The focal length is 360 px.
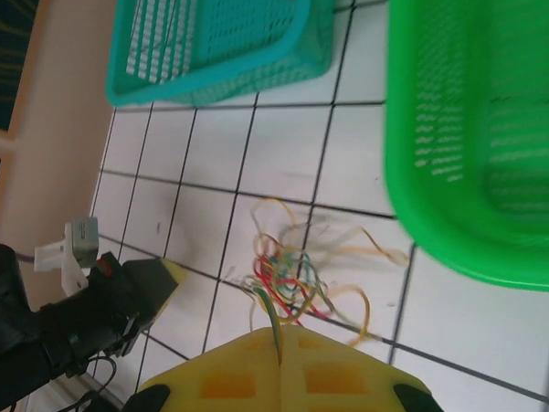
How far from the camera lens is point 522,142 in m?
0.256

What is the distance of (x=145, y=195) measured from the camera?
50.5 cm

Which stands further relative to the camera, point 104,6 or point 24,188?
point 104,6

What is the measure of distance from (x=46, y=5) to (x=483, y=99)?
2.105ft

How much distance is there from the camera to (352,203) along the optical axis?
0.327 meters

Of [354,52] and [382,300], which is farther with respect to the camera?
[354,52]

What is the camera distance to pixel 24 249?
58.1cm

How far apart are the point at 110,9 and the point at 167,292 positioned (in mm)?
557

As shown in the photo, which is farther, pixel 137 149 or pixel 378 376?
pixel 137 149

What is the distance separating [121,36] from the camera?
40.9 centimetres

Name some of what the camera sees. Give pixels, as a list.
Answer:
- thin greenish strand [275,321]

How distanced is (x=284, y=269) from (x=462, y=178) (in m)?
0.178

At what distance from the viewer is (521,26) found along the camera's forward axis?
0.268 meters

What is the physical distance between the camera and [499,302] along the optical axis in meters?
0.251

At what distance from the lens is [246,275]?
1.255 ft

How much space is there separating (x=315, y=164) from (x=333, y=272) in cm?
10.5

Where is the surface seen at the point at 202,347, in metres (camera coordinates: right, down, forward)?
(-0.081, 0.160, 0.402)

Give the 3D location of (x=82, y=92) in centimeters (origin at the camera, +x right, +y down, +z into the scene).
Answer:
(-33.1, -19.5, 61.8)
